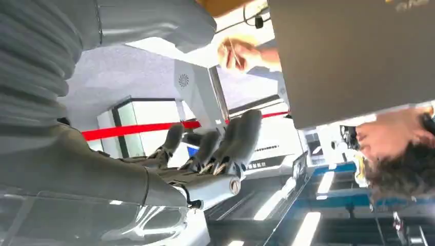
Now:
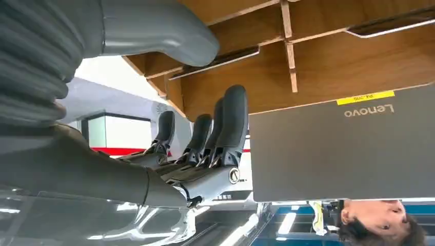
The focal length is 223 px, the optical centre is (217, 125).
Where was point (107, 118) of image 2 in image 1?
[135, 103]
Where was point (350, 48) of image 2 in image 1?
out of view
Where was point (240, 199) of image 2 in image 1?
[275, 165]
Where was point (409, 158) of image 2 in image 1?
out of view
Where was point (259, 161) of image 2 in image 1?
[295, 86]
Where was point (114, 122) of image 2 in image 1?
[142, 106]
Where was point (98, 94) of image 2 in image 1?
[122, 80]
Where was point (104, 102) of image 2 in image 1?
[128, 88]
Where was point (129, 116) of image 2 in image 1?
[154, 99]
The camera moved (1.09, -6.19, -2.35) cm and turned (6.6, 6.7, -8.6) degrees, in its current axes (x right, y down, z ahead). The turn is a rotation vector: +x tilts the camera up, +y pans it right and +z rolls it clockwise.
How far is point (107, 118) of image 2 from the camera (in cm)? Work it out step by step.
Same point in image 1: (135, 103)
Lens distortion: small
With the camera's turn undone = (135, 103) rotated by (-6.6, -6.7, 8.6) degrees = (107, 114)
Shift in y = 114 - 118 = -4 px, too small to triangulate
Depth ≈ 333.6 cm
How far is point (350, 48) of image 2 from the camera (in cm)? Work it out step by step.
Same point in image 1: out of view, so can't triangulate
Depth ≈ 16.8 cm
